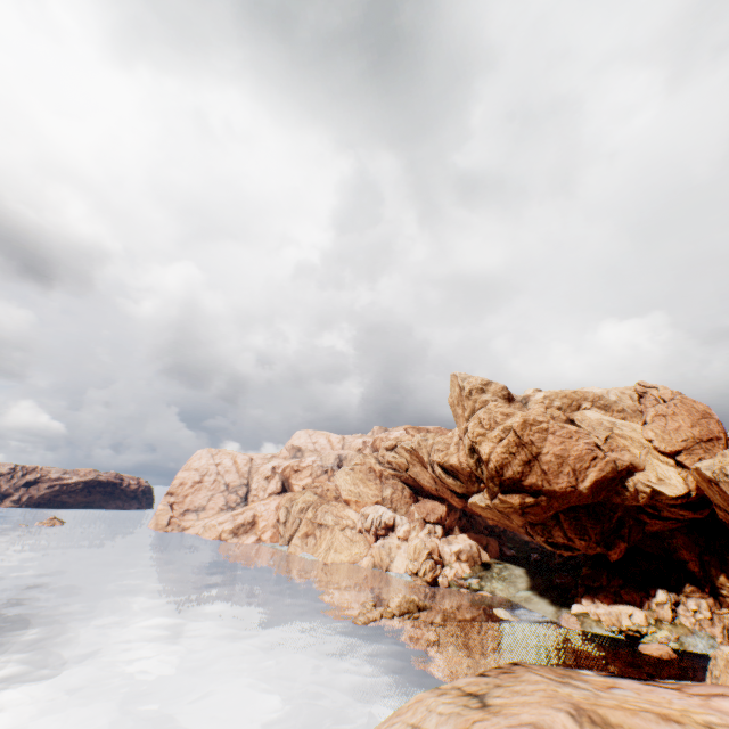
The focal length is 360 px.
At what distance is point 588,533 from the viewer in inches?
2408

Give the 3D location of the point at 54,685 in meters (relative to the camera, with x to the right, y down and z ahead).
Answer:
(-27.22, 28.12, 31.97)

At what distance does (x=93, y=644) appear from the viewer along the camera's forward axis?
3981 cm

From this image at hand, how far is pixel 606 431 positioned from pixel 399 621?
4626 cm

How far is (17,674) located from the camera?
33000 millimetres

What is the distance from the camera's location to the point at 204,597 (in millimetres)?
57469

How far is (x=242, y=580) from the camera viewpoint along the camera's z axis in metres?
68.6

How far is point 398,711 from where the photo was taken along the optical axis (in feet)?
22.4

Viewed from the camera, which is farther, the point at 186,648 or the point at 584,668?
the point at 584,668

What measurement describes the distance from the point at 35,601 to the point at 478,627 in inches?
2480

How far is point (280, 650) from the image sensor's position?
41969 millimetres

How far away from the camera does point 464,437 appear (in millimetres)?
69562

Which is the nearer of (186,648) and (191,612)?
(186,648)

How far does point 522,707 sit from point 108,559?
9497 centimetres

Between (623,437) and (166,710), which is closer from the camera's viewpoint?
(166,710)

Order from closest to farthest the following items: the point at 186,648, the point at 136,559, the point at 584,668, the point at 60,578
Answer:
the point at 186,648 < the point at 584,668 < the point at 60,578 < the point at 136,559

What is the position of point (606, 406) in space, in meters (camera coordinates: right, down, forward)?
(46.28, 7.95, 69.69)

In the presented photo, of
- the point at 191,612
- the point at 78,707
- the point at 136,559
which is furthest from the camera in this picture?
the point at 136,559

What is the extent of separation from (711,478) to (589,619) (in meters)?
30.2

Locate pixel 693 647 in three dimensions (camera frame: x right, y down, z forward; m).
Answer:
(48.60, 41.86, 53.91)

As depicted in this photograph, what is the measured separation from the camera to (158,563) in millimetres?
75375

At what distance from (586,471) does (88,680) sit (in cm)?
6445

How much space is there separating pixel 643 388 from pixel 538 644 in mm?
51449
